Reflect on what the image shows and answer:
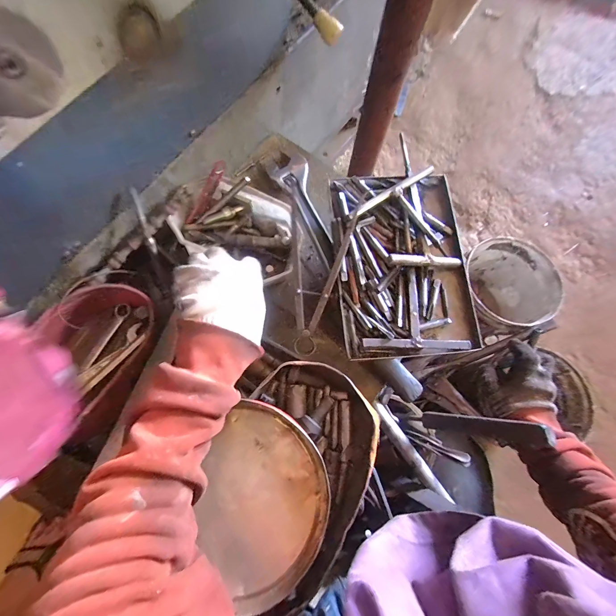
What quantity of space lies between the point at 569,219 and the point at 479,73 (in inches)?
19.79

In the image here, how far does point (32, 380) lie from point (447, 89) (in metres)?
1.151

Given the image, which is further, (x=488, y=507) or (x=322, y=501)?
(x=488, y=507)

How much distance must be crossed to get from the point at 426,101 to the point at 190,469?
1.098m

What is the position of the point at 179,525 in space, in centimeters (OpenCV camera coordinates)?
(-10.0, 16.9, 22.9)

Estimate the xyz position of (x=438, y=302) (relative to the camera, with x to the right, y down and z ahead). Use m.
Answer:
(0.166, -0.007, 0.376)

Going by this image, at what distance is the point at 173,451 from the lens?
23.6cm

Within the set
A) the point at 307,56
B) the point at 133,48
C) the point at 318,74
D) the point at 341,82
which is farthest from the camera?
the point at 341,82

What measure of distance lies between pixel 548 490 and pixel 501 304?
1.355 ft

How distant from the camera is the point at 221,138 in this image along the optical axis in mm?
409

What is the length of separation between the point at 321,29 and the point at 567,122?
2.821 feet

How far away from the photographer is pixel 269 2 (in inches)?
13.85

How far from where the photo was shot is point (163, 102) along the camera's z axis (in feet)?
1.043

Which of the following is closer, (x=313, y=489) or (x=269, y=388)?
(x=313, y=489)

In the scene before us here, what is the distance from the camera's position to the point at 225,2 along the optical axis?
0.309 m

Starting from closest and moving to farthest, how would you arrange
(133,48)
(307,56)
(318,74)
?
(133,48), (307,56), (318,74)

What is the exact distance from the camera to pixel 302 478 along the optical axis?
305mm

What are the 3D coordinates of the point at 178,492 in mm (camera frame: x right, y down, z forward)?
(-104, 147, 236)

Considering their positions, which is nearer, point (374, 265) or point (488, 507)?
point (374, 265)

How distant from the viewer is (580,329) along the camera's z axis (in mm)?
717

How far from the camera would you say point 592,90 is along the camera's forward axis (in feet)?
2.962

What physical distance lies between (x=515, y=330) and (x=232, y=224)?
1.818ft

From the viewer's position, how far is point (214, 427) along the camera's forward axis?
268mm
